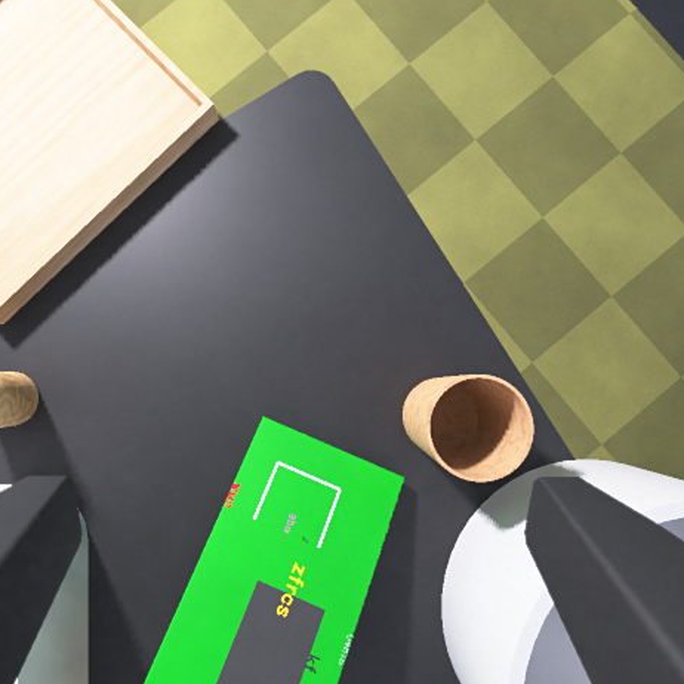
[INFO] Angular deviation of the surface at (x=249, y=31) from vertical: 90°
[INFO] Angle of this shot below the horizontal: 85°
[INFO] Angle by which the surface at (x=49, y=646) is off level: 90°
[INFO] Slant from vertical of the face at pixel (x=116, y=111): 90°
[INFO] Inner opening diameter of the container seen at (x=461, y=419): 3.6 centimeters
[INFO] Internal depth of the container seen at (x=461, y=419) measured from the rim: 5.8 centimeters
